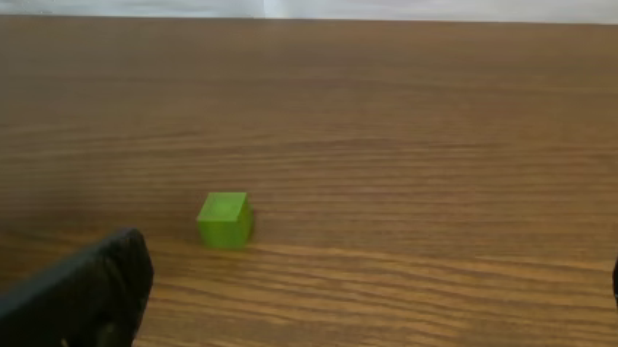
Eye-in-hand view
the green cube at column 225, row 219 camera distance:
30.5 centimeters
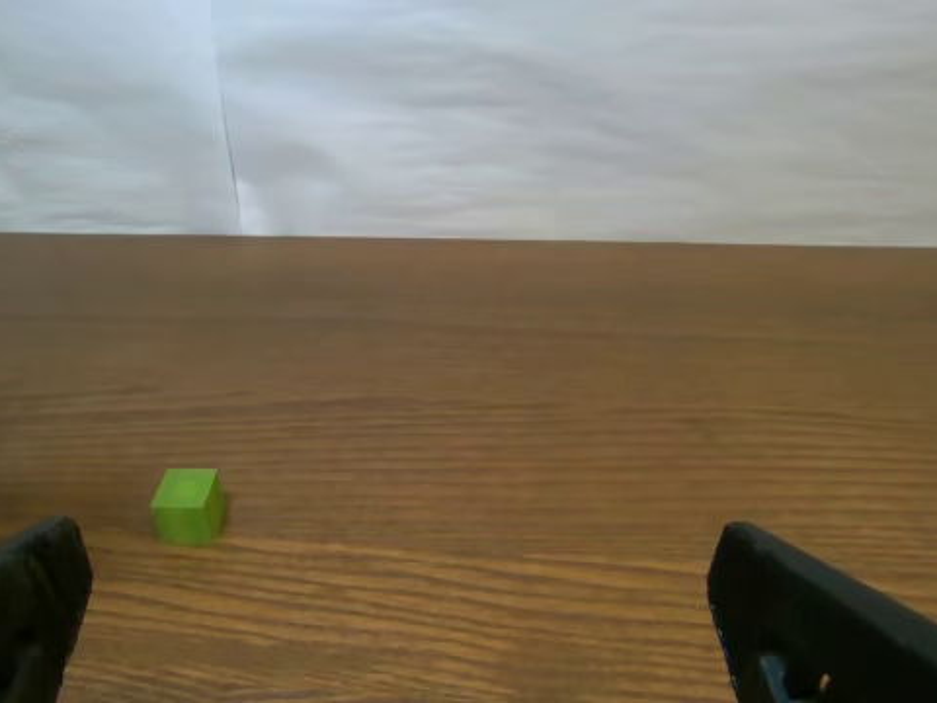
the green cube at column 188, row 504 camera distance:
30.5 centimeters
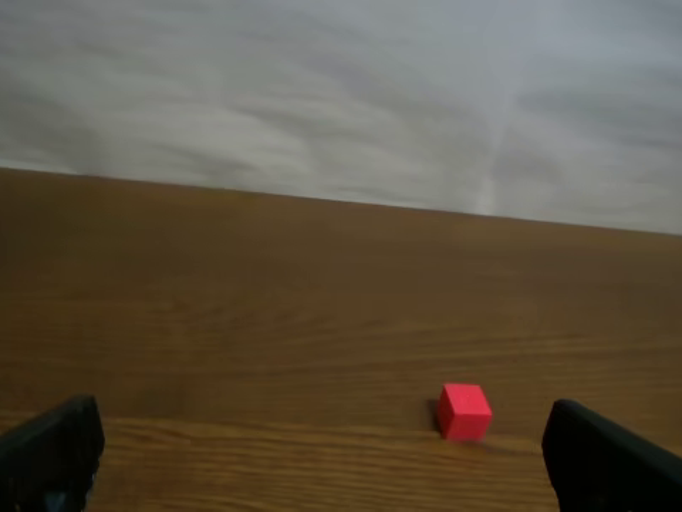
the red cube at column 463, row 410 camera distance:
30.4 centimeters
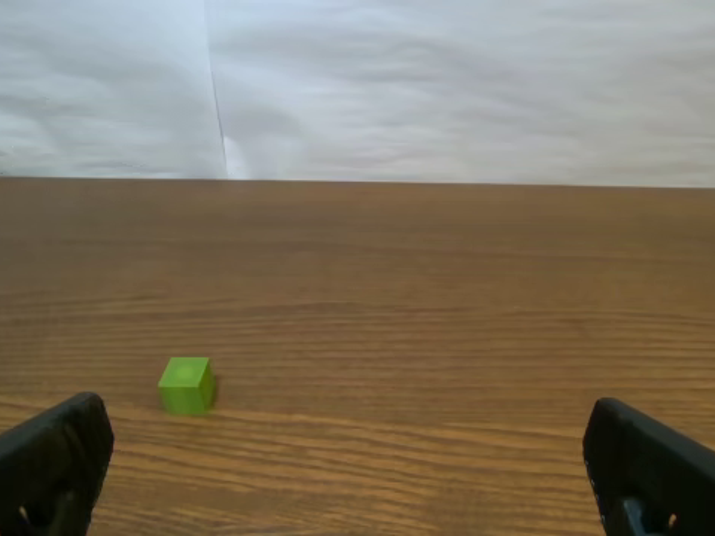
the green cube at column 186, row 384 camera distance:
30.5 centimeters
